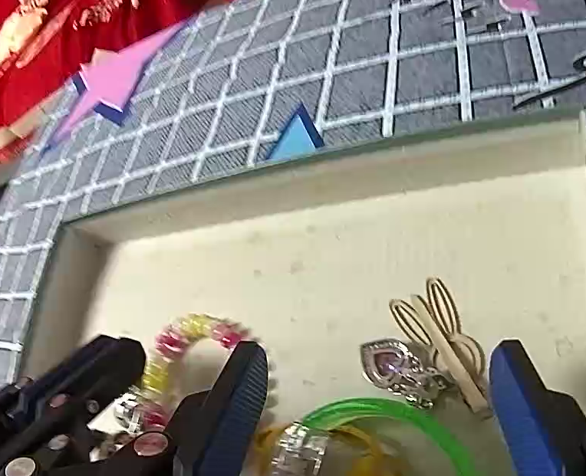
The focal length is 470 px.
Operator: Which is nearer in depth, the spot at x=359, y=7 or the spot at x=359, y=278?
Robot: the spot at x=359, y=278
Operator: is the spot at x=73, y=233 behind the spot at x=460, y=110 depth-wise
Robot: yes
Operator: the spot at x=406, y=185 further from lens than the spot at x=165, y=247
Robot: no
